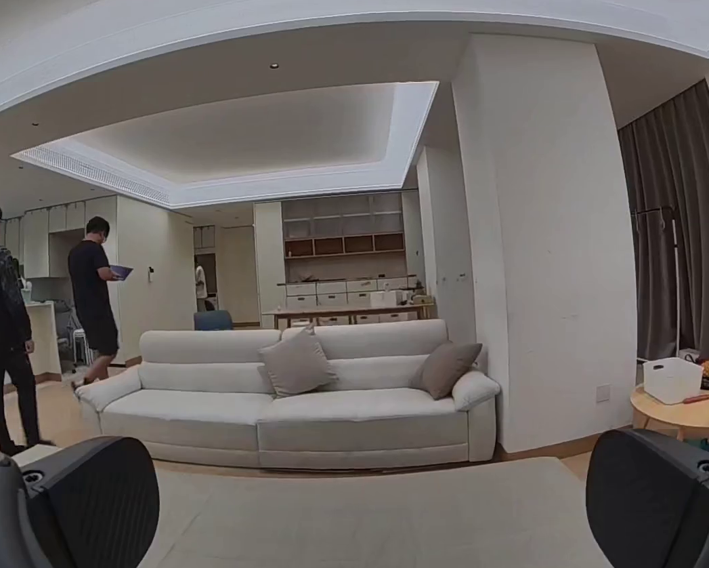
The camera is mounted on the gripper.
Is the spot at pixel (442, 391) in front of the spot at pixel (331, 270), as seen from the camera?
Answer:
Yep
Distance from the spot at pixel (628, 301) to the spot at pixel (115, 177)? Answer in a sentence.
Answer:
A straight line from the spot at pixel (115, 177) to the spot at pixel (628, 301) would be 5.33 meters long.
Of the spot at pixel (115, 177) and the spot at pixel (628, 301), which lies nearer to the camera? Answer in a sentence.
Answer:
Out of the spot at pixel (115, 177) and the spot at pixel (628, 301), closest to the camera is the spot at pixel (628, 301).
